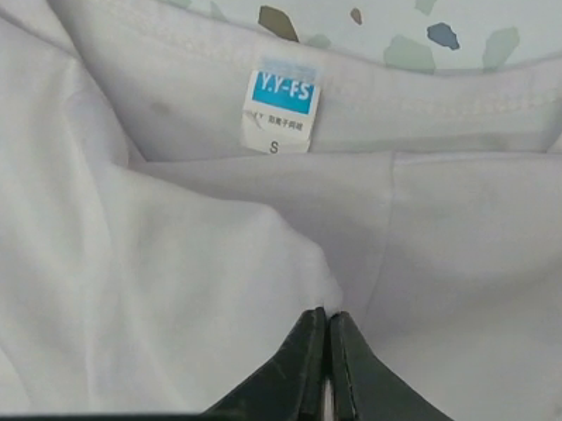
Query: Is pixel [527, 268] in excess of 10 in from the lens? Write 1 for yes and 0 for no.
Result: 0
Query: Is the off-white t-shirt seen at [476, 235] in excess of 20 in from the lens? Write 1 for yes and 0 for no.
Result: 0
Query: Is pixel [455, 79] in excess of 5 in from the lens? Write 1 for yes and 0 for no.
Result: 1
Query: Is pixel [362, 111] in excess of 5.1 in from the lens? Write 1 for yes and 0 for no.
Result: 1
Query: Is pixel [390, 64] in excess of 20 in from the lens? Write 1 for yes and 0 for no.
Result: 0
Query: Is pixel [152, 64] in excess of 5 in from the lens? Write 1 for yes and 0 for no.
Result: 1
